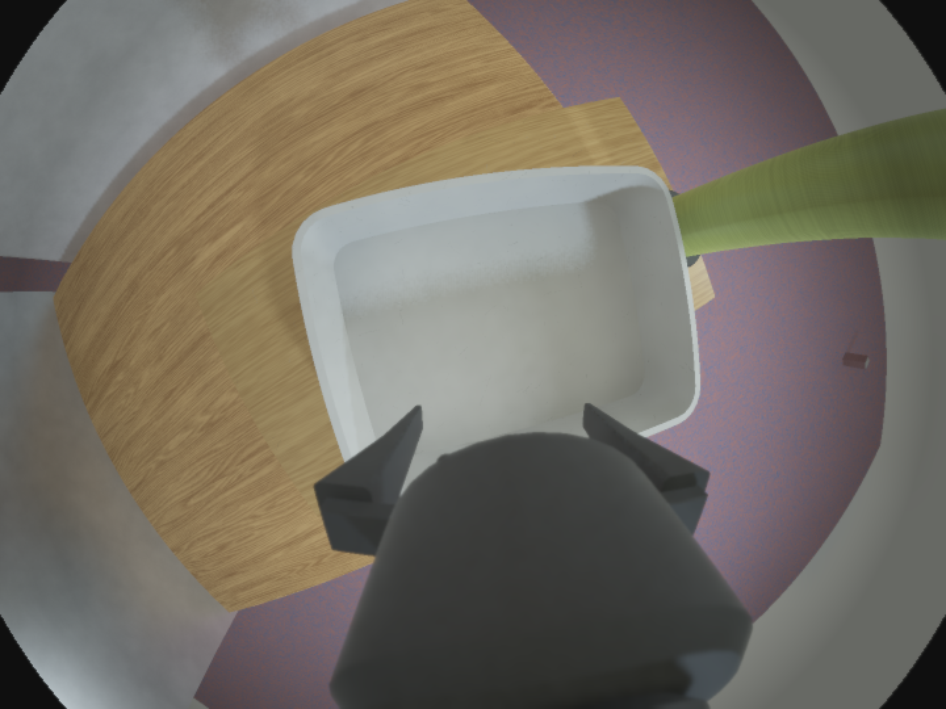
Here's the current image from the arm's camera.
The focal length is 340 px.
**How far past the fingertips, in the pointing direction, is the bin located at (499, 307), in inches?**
6.4in.

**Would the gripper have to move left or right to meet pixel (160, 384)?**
Left.

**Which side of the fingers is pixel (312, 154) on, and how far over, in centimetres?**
17.6cm left.

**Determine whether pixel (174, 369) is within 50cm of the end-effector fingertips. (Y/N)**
Y.

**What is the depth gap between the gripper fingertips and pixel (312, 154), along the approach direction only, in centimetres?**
15.2cm.

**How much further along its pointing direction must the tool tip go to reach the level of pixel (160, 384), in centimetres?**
10.3cm.

